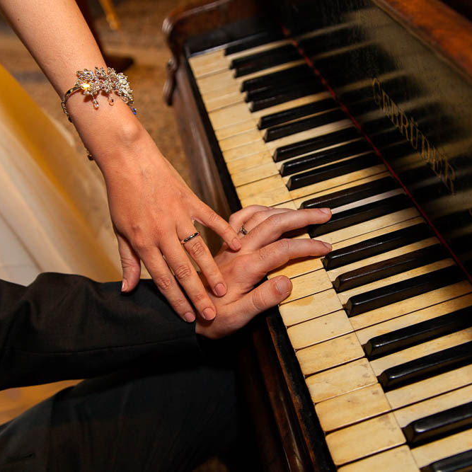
The crystal bracelet at pixel <100, 85> and the worn ivory key at pixel <364, 439>: which is further from the camera? Tell me briefly.
The crystal bracelet is the farther one.

Quick one: is the worn ivory key at pixel <364, 439> under 0.048 m wide?
yep

Let's figure out how wide the crystal bracelet at pixel <100, 85> is. Tell me briefly.
0.054 m wide.

